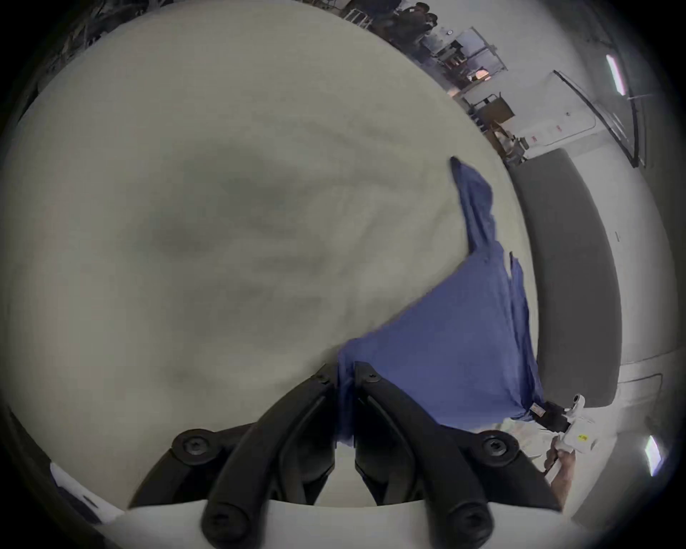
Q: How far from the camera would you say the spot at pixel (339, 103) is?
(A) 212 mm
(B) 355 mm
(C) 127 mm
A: A
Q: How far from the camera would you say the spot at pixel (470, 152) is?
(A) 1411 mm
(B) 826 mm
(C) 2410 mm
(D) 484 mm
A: D
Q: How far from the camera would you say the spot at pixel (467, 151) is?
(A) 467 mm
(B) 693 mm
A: A
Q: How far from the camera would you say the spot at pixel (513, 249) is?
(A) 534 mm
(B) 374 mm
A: A
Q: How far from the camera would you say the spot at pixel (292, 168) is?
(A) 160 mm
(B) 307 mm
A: A
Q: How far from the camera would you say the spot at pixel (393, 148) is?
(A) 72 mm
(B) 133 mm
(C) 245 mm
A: C
